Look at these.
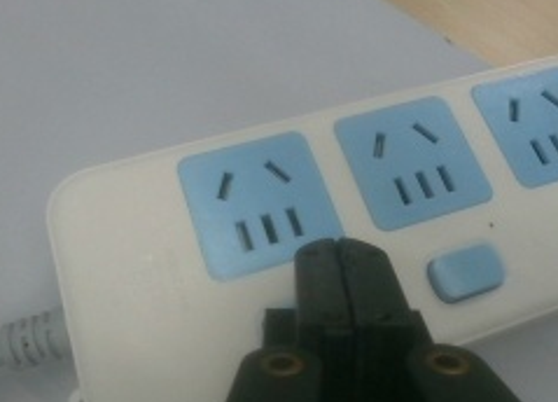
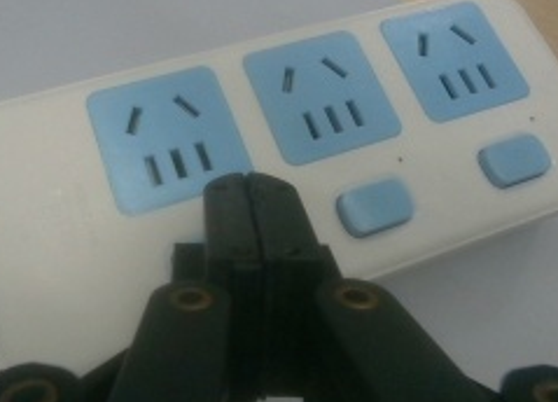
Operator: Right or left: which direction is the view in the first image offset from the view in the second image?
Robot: left
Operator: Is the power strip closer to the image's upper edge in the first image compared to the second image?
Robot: no
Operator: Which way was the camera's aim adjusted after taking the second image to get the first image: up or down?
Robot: up
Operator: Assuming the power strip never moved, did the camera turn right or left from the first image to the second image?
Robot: right
